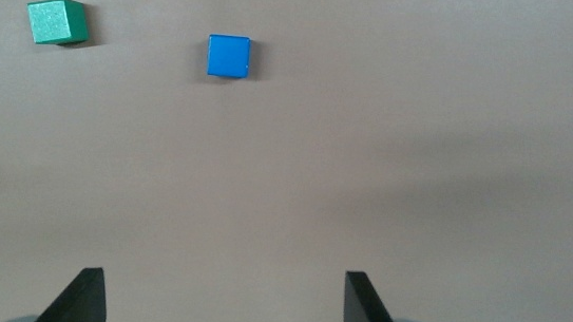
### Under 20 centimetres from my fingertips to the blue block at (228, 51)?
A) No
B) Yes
A

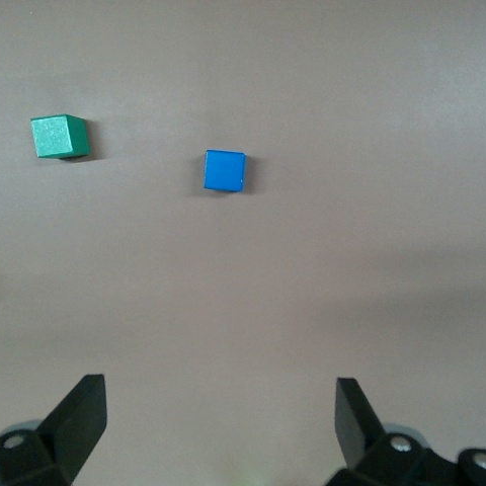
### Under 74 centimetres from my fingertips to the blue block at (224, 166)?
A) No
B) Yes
B

